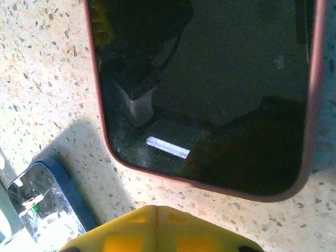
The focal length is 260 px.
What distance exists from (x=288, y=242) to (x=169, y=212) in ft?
0.136

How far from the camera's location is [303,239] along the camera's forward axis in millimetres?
85

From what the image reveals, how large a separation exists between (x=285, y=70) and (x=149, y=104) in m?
0.043

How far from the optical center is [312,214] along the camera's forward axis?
0.266 ft

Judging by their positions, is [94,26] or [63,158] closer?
[94,26]

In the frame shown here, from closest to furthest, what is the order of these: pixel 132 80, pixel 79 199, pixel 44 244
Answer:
1. pixel 132 80
2. pixel 79 199
3. pixel 44 244

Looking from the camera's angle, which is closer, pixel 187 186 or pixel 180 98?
pixel 180 98

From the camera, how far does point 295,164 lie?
0.226 ft

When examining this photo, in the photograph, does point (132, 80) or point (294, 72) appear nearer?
point (294, 72)

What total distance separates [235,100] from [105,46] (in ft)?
0.161

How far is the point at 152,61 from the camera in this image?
0.082 metres

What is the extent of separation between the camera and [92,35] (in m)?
0.092

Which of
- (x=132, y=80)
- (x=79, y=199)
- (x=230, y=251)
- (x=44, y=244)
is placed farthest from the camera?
(x=44, y=244)

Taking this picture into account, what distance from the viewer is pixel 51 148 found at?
0.144 meters

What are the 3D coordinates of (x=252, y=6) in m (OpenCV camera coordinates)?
(0.021, -0.030, 0.065)

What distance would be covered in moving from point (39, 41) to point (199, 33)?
0.298 ft

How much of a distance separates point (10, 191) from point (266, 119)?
16.9 cm

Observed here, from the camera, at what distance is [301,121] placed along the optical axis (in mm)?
65

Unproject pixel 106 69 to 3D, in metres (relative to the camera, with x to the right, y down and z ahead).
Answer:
(-0.022, -0.020, 0.092)

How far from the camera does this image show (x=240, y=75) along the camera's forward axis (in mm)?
71

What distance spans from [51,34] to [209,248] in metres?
0.112

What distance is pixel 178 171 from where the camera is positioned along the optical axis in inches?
3.60

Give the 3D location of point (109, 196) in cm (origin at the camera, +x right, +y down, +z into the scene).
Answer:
(-3.0, 3.6, 12.9)
